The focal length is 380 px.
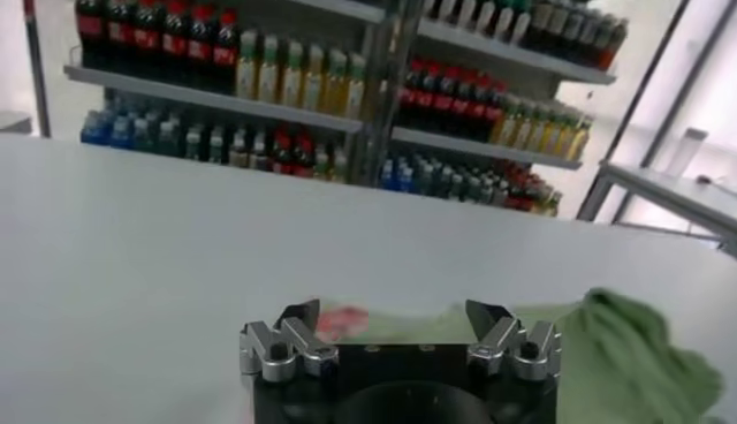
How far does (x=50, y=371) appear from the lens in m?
0.22

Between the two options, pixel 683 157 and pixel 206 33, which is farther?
pixel 683 157

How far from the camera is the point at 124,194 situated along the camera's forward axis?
15.76 inches

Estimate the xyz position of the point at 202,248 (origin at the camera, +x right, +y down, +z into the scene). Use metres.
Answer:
(-0.160, 0.030, 0.354)

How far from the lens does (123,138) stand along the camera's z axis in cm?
115.8

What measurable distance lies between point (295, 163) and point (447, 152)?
712mm

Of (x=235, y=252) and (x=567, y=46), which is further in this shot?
(x=567, y=46)

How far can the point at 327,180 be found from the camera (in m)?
1.41

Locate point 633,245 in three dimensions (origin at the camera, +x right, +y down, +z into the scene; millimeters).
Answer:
(470, 54, 673)

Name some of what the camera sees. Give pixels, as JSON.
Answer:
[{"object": "shirt", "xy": [628, 345]}]

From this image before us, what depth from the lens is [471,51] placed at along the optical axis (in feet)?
5.17

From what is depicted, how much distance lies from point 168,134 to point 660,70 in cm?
253.0

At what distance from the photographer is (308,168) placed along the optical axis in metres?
1.36

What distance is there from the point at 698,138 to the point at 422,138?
1.02 metres

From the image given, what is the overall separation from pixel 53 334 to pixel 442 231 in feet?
1.39

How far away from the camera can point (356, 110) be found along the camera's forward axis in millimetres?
1312

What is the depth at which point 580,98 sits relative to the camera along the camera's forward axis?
167.2cm

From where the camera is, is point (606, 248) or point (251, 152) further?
point (251, 152)
